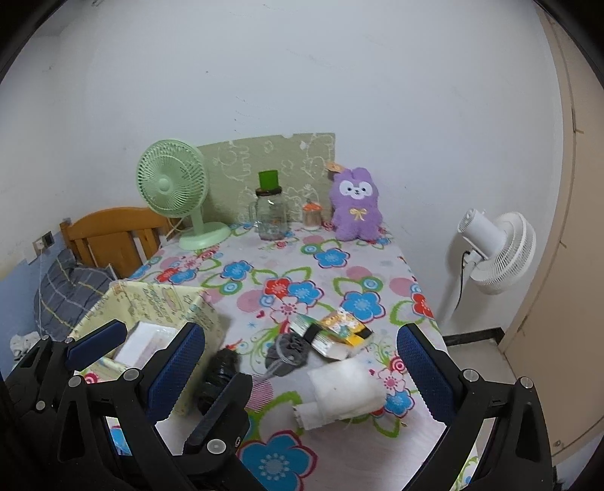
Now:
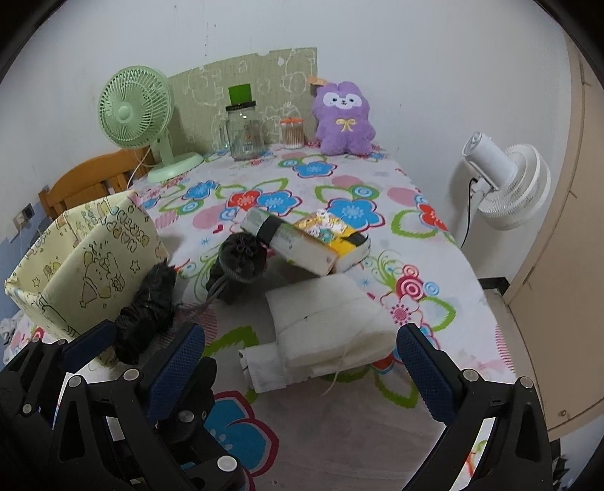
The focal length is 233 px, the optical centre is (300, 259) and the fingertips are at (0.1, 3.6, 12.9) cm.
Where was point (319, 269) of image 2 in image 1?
[341, 357]
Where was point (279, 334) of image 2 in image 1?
[318, 396]
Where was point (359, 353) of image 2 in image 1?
[365, 407]
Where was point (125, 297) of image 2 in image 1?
[199, 369]
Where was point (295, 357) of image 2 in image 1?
[329, 409]
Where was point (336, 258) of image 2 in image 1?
[351, 348]
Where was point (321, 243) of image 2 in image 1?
[342, 340]
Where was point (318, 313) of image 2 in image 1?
[341, 384]
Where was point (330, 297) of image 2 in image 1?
[348, 373]
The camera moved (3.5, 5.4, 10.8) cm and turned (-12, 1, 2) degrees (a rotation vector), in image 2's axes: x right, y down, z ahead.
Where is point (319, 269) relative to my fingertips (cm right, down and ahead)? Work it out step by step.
Same point in image 1: (341, 357)
Lens distortion: too large to triangulate
Depth by eye ~ 18.1 cm
Right of the camera = (x - centre x) * depth / focal length = (319 - 300) * 18.1 / 233 = 1.5 cm
Down from the camera = (y - centre y) * depth / focal length = (269 - 259) * 18.1 / 233 = 0.8 cm
From the fingertips = (right, down, depth) - fingertips = (1.5, 0.8, 18.1) - (0.1, 3.6, 12.9) = (1.4, -2.8, 5.2) cm
Is that point where the fingertips would close? no
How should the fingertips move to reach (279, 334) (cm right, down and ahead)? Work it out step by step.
Same point in image 1: (318, 396)
Lens distortion: too large to triangulate
Depth by eye ~ 13.4 cm
Right of the camera ~ -1.2 cm
Down from the camera ~ 4.5 cm
From the fingertips = (right, down, depth) - fingertips = (-1.2, 4.5, 13.4) - (0.1, 3.6, 12.9) = (-1.3, 0.9, 0.5) cm
Is that point where the fingertips would close? yes
